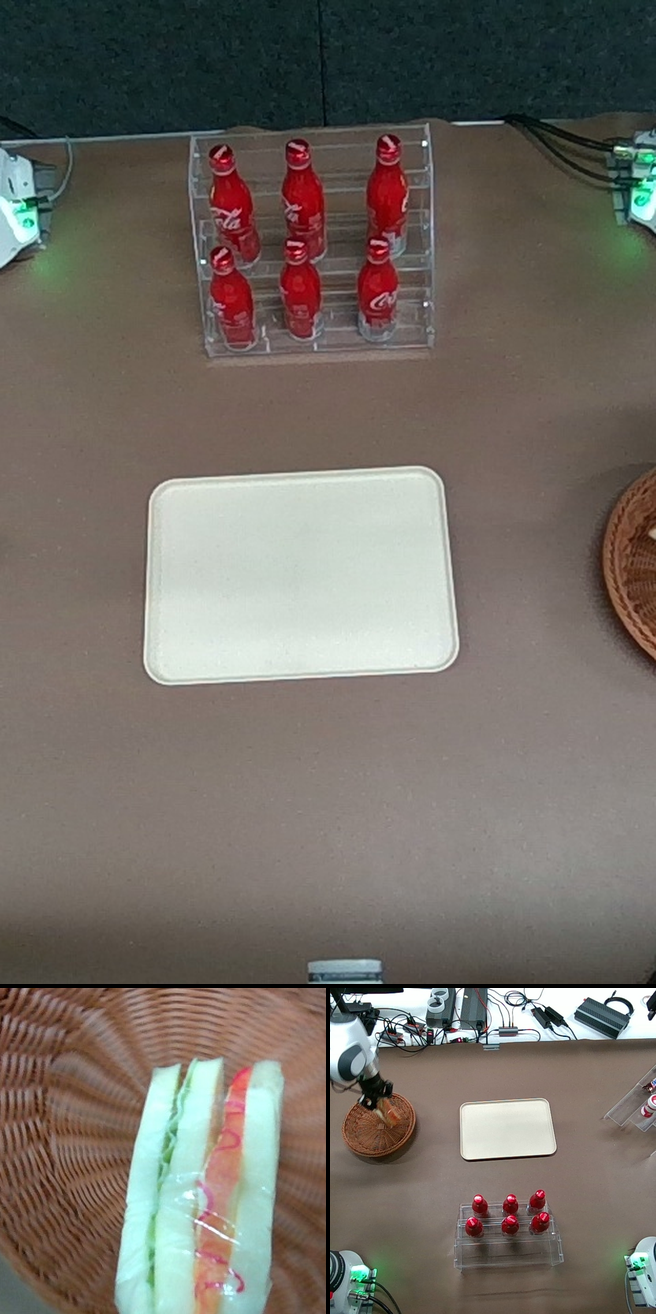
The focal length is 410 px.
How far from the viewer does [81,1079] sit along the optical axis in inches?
11.74

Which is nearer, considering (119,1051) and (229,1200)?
(229,1200)

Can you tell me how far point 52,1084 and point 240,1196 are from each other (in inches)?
8.50

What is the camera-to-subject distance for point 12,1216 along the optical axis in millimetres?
297

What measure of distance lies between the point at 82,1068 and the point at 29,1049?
3.5cm

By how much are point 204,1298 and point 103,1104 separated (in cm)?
20.8

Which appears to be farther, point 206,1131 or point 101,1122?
point 101,1122

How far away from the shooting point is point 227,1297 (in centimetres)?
10.9

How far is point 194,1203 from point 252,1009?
6.86 inches

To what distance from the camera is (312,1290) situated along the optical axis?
0.251 m

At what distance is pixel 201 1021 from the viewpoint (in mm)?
265

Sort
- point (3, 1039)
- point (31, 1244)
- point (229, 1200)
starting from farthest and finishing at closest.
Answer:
point (31, 1244), point (3, 1039), point (229, 1200)

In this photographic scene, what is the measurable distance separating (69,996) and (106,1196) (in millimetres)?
137

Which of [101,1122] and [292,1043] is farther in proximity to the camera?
[101,1122]

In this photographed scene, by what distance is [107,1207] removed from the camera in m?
0.309

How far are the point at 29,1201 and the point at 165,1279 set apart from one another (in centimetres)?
21.1

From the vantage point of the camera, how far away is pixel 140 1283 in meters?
0.119

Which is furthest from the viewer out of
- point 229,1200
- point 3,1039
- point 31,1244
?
point 31,1244

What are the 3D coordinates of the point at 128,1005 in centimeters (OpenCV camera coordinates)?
(-2.1, -9.5, 27.8)

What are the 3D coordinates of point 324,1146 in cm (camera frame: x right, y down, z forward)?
(10.6, -0.3, 25.6)

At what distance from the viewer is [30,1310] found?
0.361 metres

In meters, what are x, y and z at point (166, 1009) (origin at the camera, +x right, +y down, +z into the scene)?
(0.003, -0.091, 0.270)

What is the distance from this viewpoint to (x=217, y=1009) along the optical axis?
26.2 centimetres
